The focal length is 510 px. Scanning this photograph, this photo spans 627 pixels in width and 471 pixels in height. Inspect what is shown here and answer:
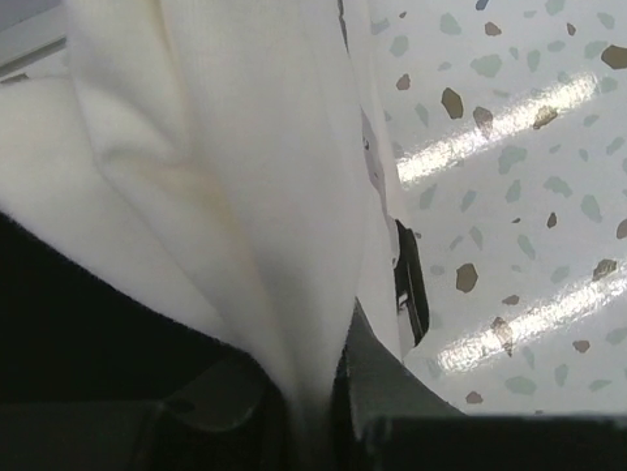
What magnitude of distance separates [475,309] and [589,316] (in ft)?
0.251

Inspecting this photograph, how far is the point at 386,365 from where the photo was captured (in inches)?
3.54

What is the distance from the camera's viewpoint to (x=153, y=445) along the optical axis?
45 mm

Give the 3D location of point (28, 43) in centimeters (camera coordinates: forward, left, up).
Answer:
(33.6, 18.5, 12.5)

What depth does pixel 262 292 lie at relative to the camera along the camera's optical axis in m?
0.093

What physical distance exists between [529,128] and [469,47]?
0.065 metres

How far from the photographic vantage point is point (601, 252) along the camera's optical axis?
319 mm

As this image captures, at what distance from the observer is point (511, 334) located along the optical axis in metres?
0.326

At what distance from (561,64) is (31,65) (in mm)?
342

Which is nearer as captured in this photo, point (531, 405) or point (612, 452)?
point (612, 452)

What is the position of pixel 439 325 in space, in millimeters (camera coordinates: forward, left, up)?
(328, -82, -58)

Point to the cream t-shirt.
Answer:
[226, 162]

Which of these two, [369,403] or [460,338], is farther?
[460,338]

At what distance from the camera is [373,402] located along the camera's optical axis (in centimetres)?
7.4

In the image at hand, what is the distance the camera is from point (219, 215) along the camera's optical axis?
0.285ft

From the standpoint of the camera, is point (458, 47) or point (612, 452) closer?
point (612, 452)

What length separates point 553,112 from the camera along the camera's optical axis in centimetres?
31.5

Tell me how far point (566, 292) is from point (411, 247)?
0.108 metres
